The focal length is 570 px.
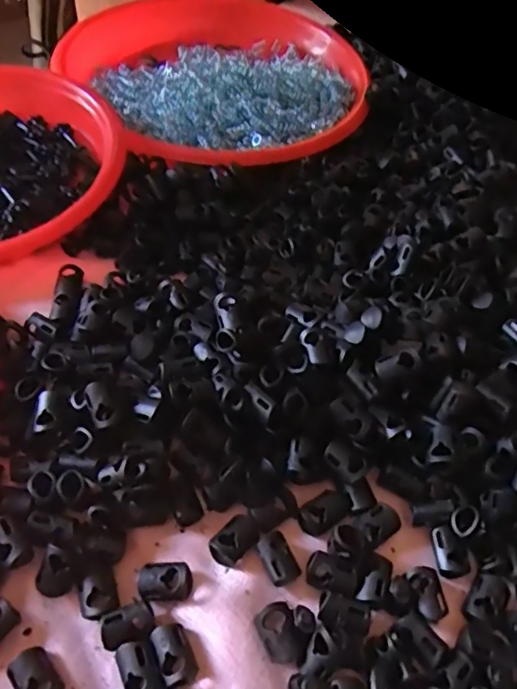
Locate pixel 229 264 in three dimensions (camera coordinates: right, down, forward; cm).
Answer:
(-1.7, -4.6, 32.6)

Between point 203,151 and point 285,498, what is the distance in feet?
0.76

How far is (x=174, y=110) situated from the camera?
1.257 ft

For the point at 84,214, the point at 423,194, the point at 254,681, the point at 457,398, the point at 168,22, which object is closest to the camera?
the point at 254,681

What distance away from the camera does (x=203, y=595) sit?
21.9cm

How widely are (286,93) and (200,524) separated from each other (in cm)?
30.4

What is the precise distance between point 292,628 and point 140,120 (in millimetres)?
324

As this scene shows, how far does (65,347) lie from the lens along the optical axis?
0.28 meters

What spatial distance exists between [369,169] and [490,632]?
0.28 metres

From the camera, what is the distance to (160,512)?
232 millimetres

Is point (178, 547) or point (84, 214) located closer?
point (178, 547)

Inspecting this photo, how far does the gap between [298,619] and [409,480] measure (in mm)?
78

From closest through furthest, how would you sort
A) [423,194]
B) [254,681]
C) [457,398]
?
[254,681] < [457,398] < [423,194]

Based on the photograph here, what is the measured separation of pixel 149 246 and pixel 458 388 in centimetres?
18.0

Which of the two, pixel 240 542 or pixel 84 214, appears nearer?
pixel 240 542

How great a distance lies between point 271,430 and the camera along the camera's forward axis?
0.25 metres

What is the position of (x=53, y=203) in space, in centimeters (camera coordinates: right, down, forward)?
(-11.9, -8.2, 33.1)

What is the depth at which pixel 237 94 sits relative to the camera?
392 mm

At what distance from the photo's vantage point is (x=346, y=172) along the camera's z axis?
1.222 ft

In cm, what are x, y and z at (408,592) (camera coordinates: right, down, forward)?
(5.9, 9.8, 22.0)

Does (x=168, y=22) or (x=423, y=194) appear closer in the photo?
(x=423, y=194)

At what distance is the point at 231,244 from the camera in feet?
1.06

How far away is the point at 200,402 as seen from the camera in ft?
0.81
